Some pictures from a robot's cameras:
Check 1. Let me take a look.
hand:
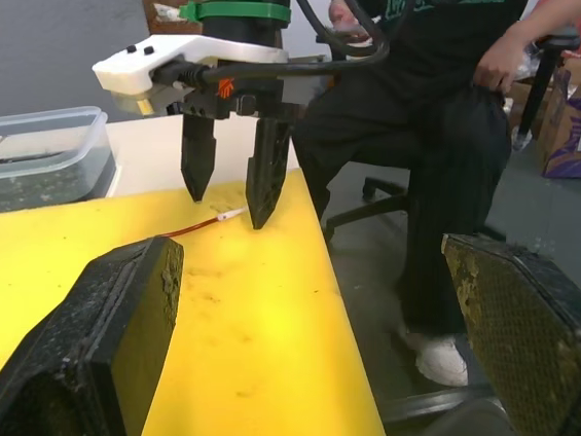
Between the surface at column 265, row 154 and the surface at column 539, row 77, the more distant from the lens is the surface at column 539, row 77.
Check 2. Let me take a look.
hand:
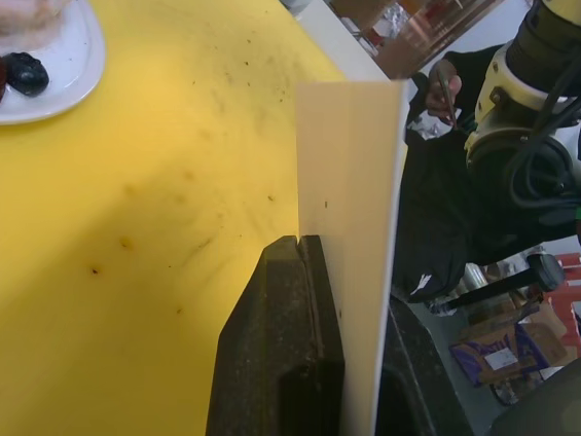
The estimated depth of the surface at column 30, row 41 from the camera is 128 mm.
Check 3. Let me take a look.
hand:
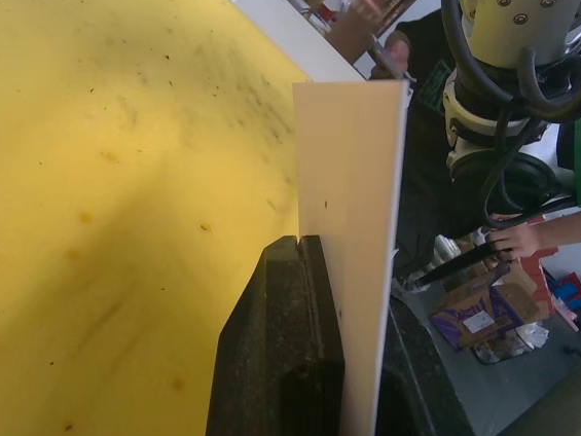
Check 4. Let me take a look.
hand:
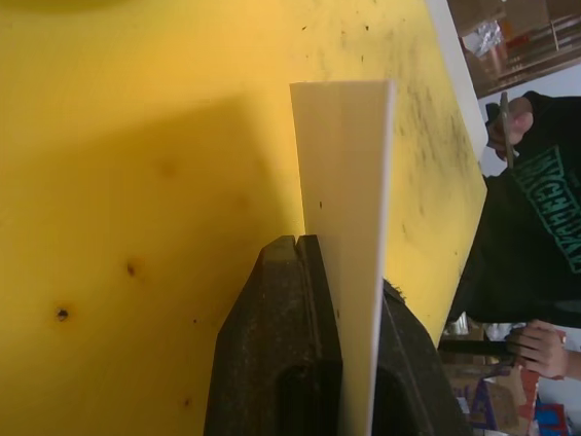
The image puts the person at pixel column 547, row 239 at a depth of 886 mm.
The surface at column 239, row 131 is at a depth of 106 mm.
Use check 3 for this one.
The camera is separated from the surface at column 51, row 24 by 173 mm.
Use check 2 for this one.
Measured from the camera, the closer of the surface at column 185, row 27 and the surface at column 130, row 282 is the surface at column 130, row 282.
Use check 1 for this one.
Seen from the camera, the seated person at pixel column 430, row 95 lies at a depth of 911 mm.
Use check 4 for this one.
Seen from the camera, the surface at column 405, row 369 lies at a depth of 62 mm.
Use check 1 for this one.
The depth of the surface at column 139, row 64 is 225 mm.
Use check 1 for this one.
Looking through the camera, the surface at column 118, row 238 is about 281 mm away.
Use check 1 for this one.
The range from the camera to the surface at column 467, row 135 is 842 mm.
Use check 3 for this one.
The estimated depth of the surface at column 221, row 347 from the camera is 65 mm.
